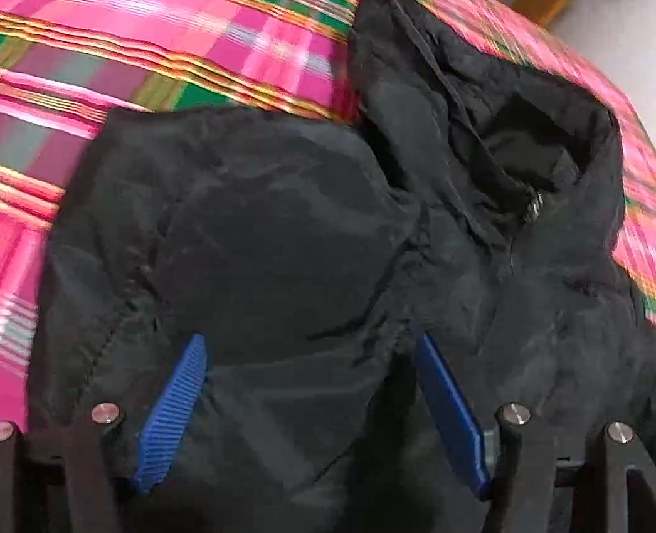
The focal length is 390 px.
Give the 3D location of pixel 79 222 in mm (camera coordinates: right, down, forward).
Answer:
(-86, -14, 113)

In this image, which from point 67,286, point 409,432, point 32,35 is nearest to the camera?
point 67,286

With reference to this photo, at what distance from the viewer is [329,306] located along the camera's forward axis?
0.425 feet

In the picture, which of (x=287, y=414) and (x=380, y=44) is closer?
(x=287, y=414)

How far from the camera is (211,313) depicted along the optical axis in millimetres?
117

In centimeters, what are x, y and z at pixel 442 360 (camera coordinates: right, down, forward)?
(3.0, 2.5, 9.7)

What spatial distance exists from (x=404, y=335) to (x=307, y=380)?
39 mm

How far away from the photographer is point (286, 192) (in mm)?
130

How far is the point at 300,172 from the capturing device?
13.6cm

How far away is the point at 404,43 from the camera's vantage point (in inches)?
9.91

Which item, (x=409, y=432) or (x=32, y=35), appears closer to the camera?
(x=409, y=432)

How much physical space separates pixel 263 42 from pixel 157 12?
100 millimetres

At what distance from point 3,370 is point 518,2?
3.232m

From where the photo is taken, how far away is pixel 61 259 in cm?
10.7

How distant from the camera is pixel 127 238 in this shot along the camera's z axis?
114 mm

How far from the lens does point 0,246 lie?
141mm

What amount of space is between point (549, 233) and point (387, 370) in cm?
19.1

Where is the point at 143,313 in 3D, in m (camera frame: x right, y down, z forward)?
(-0.057, 0.016, 0.109)

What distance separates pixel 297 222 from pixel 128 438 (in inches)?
3.36

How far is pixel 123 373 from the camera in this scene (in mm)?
98

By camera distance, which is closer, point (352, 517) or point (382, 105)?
point (352, 517)

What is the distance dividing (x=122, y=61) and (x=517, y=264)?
12.01 inches

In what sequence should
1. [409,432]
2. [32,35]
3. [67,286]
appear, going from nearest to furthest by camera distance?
[67,286] < [409,432] < [32,35]
